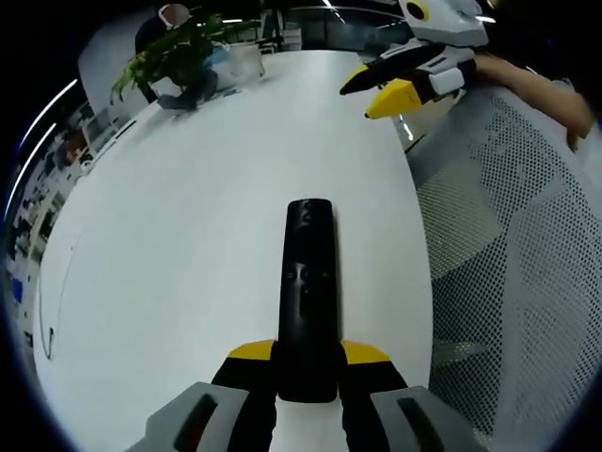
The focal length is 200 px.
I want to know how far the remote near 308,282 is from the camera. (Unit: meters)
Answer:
0.122 m, roughly.
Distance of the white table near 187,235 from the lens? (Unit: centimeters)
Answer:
Roughly 17.2 cm.
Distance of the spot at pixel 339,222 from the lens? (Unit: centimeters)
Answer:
About 17.2 cm.
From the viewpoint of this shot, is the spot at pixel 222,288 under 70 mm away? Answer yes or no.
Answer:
No.
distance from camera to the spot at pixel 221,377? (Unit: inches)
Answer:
It's 2.6 in away.
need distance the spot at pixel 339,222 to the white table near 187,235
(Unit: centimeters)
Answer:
The distance is about 14.9 cm.
